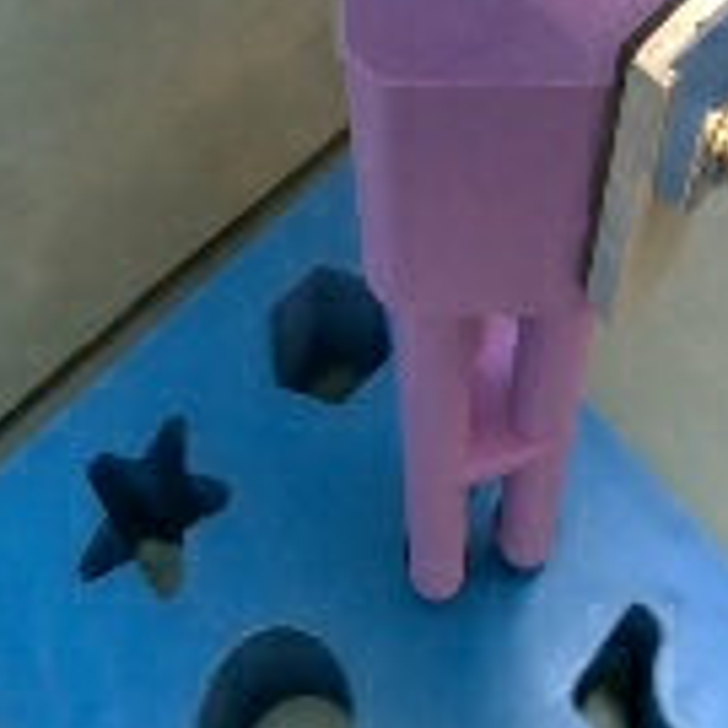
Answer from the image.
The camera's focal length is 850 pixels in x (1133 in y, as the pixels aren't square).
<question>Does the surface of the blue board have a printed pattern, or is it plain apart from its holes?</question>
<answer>Apart from the holes cut into it, the blue board looks plain, with no printed pattern.</answer>
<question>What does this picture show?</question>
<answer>A pinkish-purple object with rounded prongs is held over a blue board that has holes of different shapes cut into it, including a star and a hexagon.</answer>
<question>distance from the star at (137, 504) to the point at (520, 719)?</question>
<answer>approx 13.7cm</answer>
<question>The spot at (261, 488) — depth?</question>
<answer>The depth is 26.3cm.</answer>
